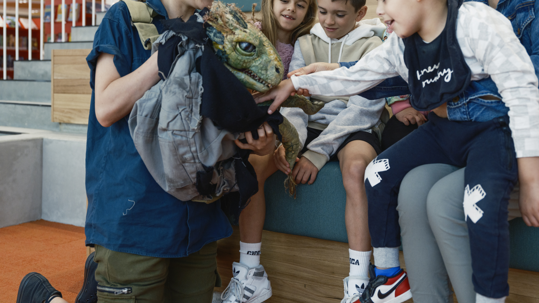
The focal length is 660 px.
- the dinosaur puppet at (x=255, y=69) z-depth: 149 centimeters.
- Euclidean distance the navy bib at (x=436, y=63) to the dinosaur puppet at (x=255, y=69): 41 centimeters.
